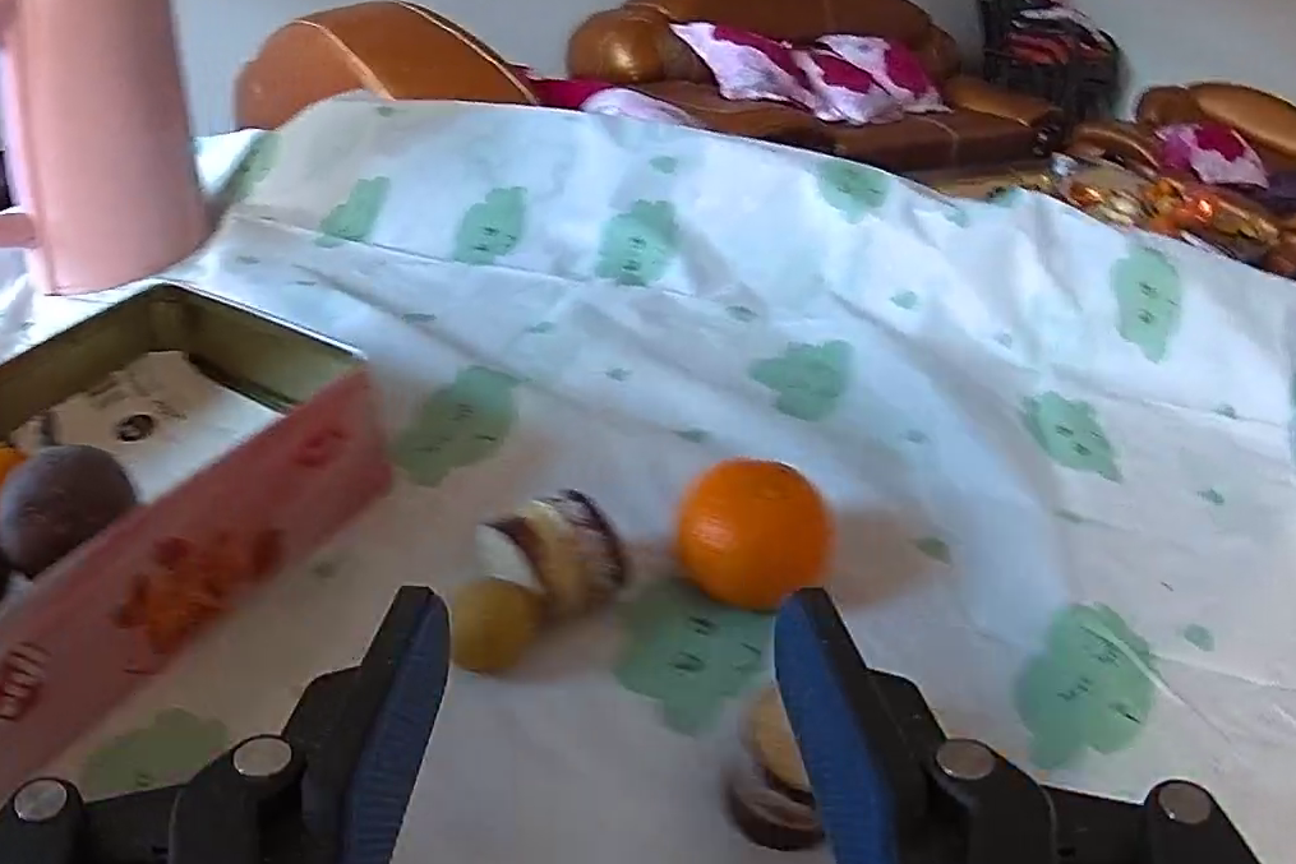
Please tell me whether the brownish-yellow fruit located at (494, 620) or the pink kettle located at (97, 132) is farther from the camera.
The pink kettle is the more distant one.

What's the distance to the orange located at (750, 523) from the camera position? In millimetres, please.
214 millimetres, roughly.

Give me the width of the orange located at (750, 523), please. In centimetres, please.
4.5 centimetres, roughly.

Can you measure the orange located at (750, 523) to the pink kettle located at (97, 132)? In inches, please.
I get 17.2 inches.

